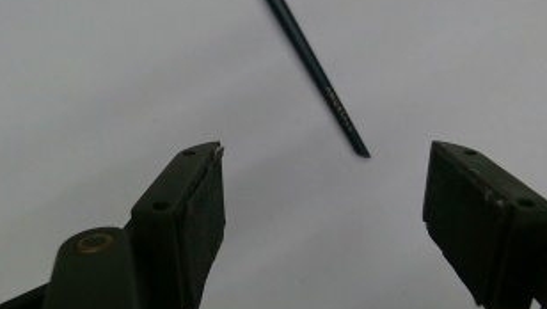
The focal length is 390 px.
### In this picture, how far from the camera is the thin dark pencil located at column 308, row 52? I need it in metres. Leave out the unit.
0.190

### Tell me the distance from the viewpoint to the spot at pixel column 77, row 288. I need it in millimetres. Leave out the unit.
62

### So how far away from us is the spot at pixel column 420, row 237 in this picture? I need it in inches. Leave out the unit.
7.0

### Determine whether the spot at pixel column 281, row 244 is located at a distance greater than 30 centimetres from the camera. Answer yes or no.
No.

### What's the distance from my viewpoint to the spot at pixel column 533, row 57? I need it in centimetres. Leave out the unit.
19.2

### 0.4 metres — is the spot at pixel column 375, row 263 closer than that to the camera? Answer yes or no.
Yes.

